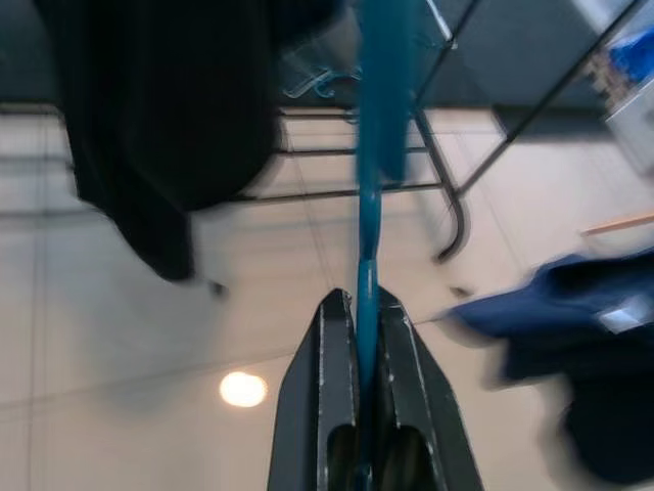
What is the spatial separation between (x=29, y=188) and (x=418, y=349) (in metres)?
1.063

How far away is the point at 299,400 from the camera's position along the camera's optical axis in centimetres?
7.2

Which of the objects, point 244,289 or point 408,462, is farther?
point 244,289

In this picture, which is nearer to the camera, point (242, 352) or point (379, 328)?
point (379, 328)

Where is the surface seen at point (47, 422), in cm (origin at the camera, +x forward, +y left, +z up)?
(72.9, 49.5, -31.7)

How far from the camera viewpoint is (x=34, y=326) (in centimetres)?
79.0

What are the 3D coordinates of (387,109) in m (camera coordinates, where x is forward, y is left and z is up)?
(0.087, -0.012, 0.027)

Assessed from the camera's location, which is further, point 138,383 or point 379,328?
point 138,383

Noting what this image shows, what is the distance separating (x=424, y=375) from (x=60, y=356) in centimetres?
90.0

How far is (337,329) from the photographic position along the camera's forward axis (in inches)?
3.29

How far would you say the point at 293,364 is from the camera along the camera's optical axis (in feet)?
0.264

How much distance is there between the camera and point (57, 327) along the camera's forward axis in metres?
0.799

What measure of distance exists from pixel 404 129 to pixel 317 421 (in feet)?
0.195

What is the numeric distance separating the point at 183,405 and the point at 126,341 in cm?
16.8

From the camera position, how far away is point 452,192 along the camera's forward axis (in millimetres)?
1154

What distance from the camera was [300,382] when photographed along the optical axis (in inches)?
2.95

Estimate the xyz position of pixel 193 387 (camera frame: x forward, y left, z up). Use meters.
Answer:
(0.814, 0.268, -0.283)

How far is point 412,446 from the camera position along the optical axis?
6.5 cm

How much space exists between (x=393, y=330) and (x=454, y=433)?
0.071 feet

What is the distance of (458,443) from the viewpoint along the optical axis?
0.066m

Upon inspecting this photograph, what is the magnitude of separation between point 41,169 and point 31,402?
0.491m
